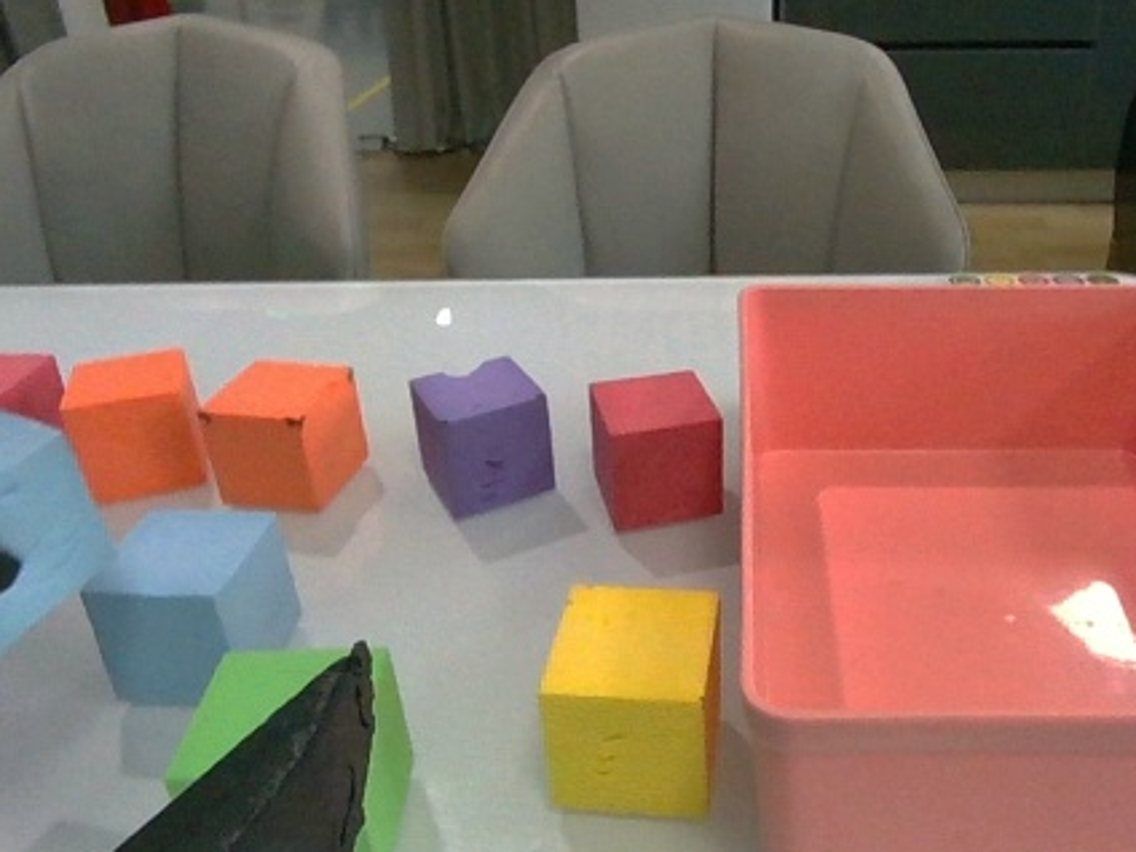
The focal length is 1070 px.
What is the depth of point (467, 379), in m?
0.59
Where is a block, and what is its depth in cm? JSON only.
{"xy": [633, 665], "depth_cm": 38.7}
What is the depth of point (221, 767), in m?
0.08
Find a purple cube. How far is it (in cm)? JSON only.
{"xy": [483, 430], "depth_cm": 56.2}
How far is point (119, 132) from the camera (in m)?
1.11
